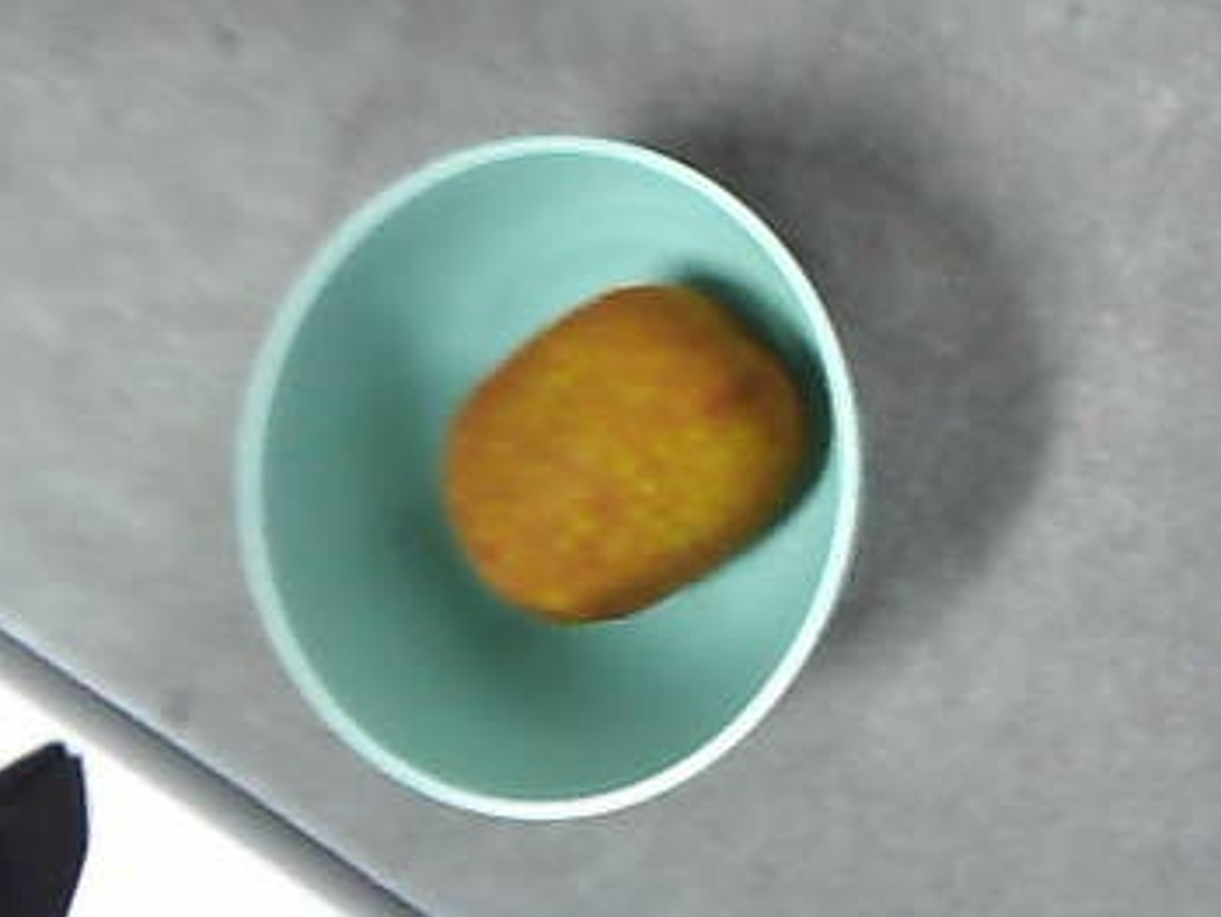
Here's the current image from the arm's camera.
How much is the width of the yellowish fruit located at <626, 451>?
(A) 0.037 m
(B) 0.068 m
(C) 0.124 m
B
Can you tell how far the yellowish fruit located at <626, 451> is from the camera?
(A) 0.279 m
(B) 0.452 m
A
